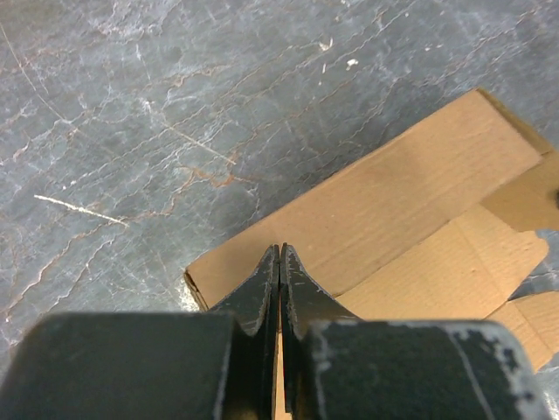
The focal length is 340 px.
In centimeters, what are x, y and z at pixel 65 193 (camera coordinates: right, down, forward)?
(-15.7, -1.2, 24.3)

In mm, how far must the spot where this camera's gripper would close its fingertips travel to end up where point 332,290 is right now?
30

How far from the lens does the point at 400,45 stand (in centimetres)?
27.4

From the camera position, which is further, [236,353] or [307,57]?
[307,57]

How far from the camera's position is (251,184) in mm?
255

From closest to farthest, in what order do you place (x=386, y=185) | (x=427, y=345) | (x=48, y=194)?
(x=427, y=345)
(x=386, y=185)
(x=48, y=194)

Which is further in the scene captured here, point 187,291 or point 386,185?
point 187,291

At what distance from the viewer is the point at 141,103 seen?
0.829 feet

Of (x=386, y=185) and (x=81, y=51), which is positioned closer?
(x=386, y=185)

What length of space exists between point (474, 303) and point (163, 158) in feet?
0.85

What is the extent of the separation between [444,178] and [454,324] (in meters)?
0.15

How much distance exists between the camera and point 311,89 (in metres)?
0.26

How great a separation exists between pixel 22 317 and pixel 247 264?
19.2cm

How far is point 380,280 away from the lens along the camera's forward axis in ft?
0.83

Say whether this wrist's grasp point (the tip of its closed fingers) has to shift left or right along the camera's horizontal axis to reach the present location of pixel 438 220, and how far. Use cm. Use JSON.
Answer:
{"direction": "right", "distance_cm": 7.5}

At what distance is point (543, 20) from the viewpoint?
0.29 metres

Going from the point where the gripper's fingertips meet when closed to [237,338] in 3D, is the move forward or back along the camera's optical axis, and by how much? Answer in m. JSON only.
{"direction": "back", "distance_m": 0.110}

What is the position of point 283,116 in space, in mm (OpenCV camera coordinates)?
(-1, -71, 261)

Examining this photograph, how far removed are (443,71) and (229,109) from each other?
0.17 metres

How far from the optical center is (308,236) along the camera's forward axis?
0.16 meters

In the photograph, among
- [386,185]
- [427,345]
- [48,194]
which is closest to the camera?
[427,345]

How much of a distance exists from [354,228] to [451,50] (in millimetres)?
210

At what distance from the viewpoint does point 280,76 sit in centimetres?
26.3

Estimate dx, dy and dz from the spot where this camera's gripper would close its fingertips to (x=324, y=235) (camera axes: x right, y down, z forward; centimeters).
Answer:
(2.0, -0.8, 0.8)

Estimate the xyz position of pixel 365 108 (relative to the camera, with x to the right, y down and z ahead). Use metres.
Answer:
(0.063, -0.079, 0.267)

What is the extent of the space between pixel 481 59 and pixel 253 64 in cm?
18.7

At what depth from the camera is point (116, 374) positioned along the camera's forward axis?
30 millimetres
